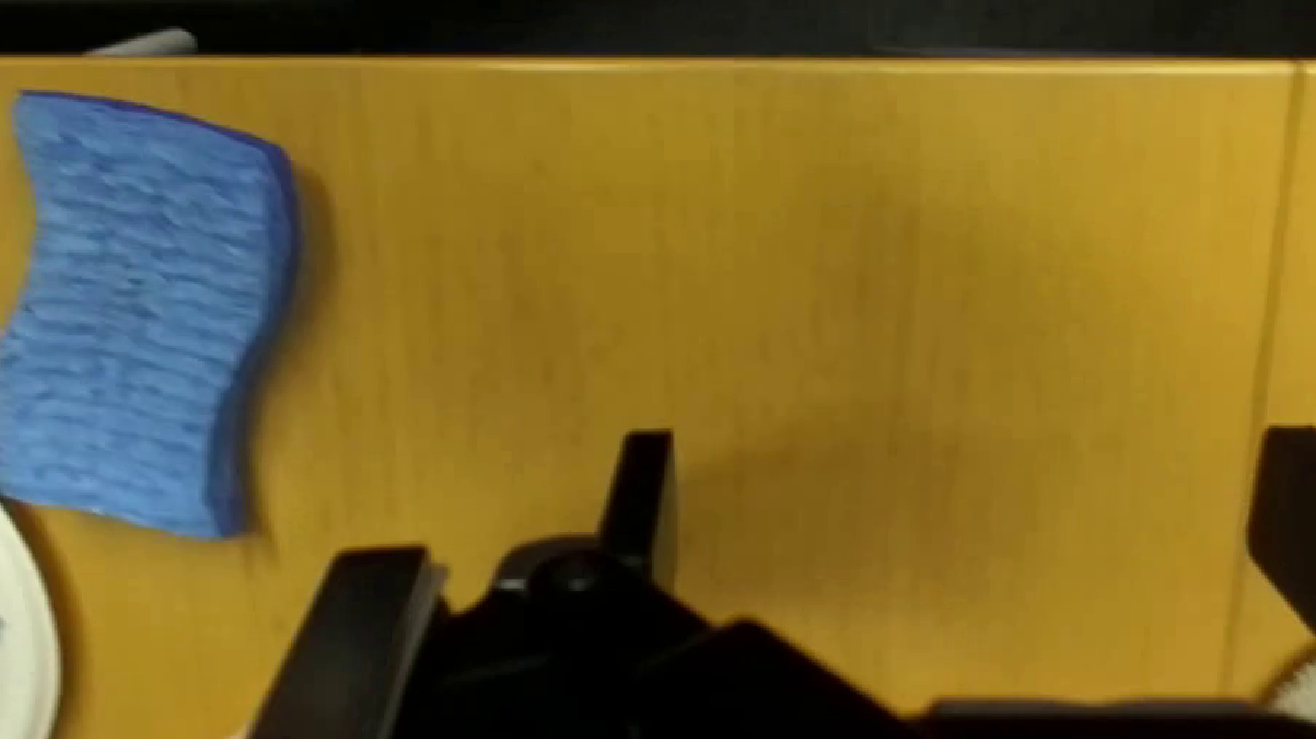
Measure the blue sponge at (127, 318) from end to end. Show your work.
Physical size ≈ 11.3 cm
Opposite edges: (88, 510), (170, 114)
Apparent size = sqrt((170 - 88)^2 + (510 - 114)^2) = 404 px
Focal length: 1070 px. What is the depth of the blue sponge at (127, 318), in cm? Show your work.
Distance from the camera = focal length * physical size / apparent size = 1070 * 11.3 / 404 = 29.9 cm
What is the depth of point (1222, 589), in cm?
31.4
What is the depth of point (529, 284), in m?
0.293
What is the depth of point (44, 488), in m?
0.295
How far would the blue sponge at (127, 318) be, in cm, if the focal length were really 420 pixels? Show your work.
Distance from the camera = focal length * physical size / apparent size = 420 * 11.3 / 404 = 11.7 cm
